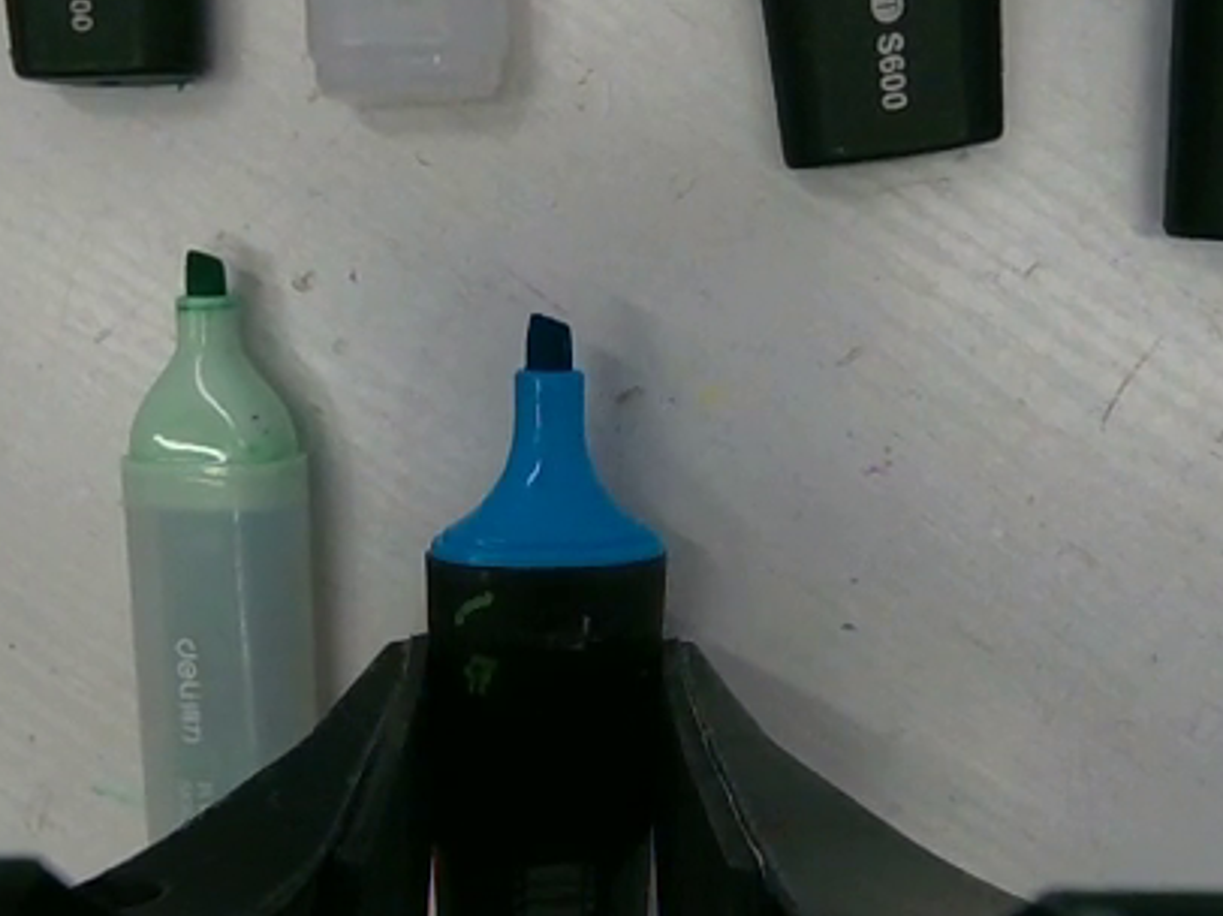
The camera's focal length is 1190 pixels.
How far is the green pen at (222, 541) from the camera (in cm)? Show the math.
Real size ≈ 2.3 cm
Opposite edges: (131, 548), (308, 536)
Apparent size = √((308 - 131)² + (548 - 536)²) = 177 px
Depth = focal length · real size / apparent size = 1190 · 2.3 / 177 = 15.5 cm
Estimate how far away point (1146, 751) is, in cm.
14.4
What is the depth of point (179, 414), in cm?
14.6
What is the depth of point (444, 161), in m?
0.146
